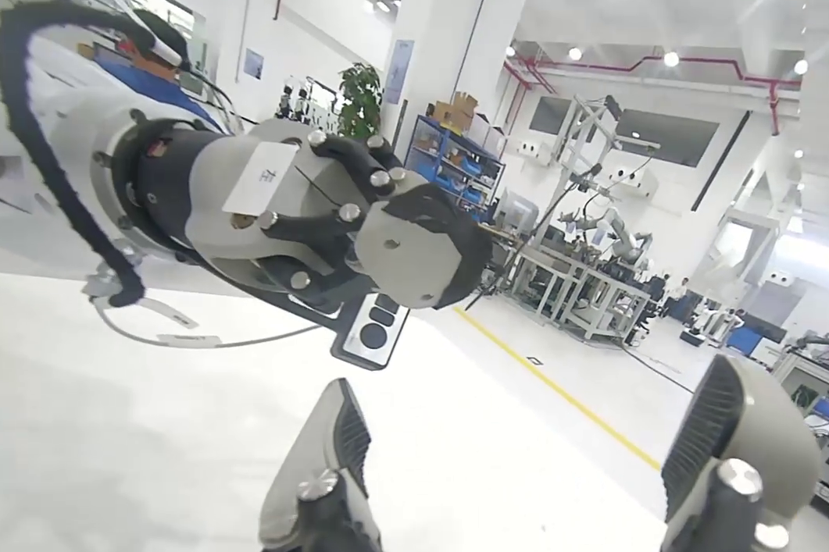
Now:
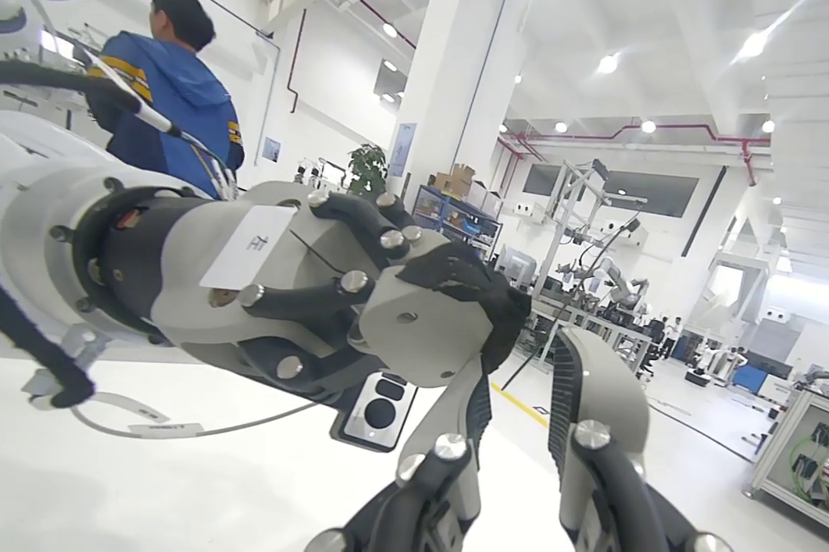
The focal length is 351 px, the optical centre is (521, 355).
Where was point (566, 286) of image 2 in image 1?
[568, 237]
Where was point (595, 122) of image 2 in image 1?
[614, 49]
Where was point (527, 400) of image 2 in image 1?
[520, 349]
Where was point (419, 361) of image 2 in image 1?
[403, 283]
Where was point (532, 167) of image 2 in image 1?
[541, 100]
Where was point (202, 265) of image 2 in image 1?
[223, 192]
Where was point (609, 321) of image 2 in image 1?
[609, 275]
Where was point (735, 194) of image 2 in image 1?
[756, 143]
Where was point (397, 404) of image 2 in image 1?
[388, 329]
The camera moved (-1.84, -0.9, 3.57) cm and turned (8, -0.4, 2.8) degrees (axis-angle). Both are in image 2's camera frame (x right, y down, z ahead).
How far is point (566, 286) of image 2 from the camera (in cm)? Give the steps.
In image 1: (568, 237)
Lens distortion: small
Corrected for the turn = (568, 237) rotated by (-8, 0.4, -2.8) degrees = (564, 287)
Disparity in x = 564 - 566 = -2 px, too small to triangulate
Depth by eye ≈ 441.8 cm
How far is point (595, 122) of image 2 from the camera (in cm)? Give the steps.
In image 1: (614, 49)
Lens distortion: small
Corrected for the turn = (614, 49) rotated by (-8, 0.4, -2.8) degrees = (595, 122)
Disparity in x = 595 - 595 = 0 px, too small to triangulate
Depth by eye ≈ 615.5 cm
